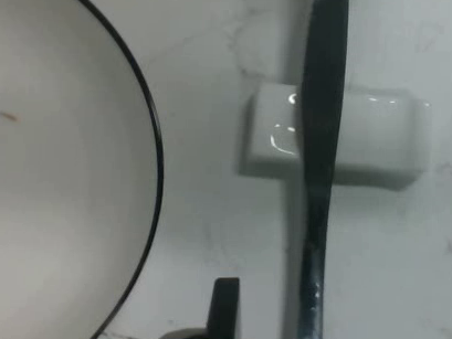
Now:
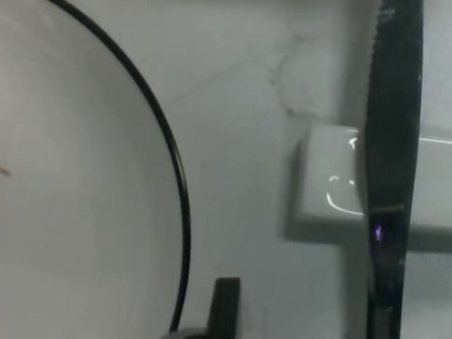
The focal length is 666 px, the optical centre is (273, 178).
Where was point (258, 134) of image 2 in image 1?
[217, 90]
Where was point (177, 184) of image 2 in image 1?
[152, 130]
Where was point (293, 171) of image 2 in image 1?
[246, 121]
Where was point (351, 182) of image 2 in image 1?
[291, 129]
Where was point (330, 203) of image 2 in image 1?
[274, 145]
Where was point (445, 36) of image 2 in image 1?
[371, 12]
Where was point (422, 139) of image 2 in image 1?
[346, 97]
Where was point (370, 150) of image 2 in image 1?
[306, 104]
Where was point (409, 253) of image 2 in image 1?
[334, 186]
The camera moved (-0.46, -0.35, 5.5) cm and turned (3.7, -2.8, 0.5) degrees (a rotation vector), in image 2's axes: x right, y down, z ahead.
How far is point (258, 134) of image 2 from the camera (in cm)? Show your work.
In image 1: (217, 90)
Lens distortion: small
With the camera's turn undone = (217, 90) rotated by (-3.7, 2.8, -0.5) degrees = (249, 134)
Shift in x = 249 − 258 = -9 px, too small to triangulate
Estimated depth ≈ 22.4 cm
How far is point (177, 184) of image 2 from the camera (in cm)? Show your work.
In image 1: (152, 130)
Lens distortion: small
With the camera's turn undone = (152, 130) rotated by (-3.7, 2.8, -0.5) degrees = (185, 174)
Shift in y = 174 − 184 = -10 px
Pixels from centre = 174 − 178 = -4 px
Depth = (focal length × move down − pixels from centre × move ahead) ÷ shift = (666 × (-0.35) − (-4) × 5.5) ÷ (-10) = (-233.1 − (-22)) ÷ (-10) = -211.1 ÷ (-10) = 21.1 cm
